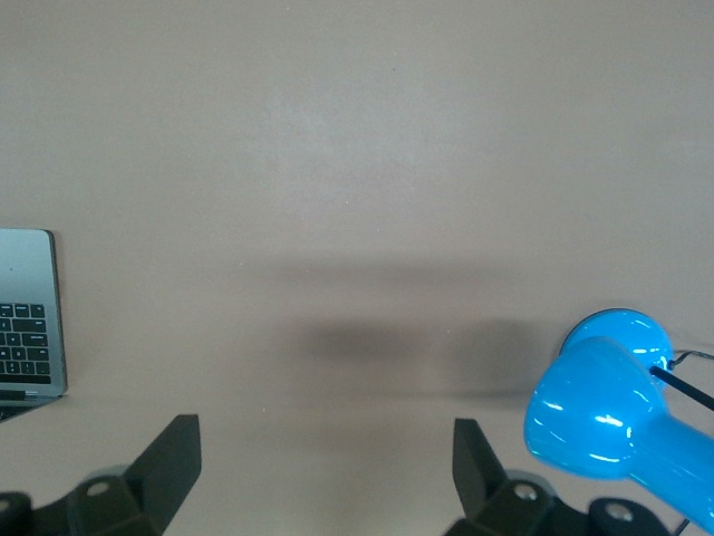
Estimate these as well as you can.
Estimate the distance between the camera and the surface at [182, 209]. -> approximately 51.4 centimetres
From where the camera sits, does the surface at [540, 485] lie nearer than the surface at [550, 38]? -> yes
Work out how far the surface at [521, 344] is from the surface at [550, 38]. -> approximately 36.0 centimetres
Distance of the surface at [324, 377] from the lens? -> approximately 55.0 centimetres
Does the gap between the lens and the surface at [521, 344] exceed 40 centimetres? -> yes
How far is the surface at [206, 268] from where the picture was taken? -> approximately 52.6 centimetres
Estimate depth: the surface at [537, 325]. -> approximately 53.9 centimetres
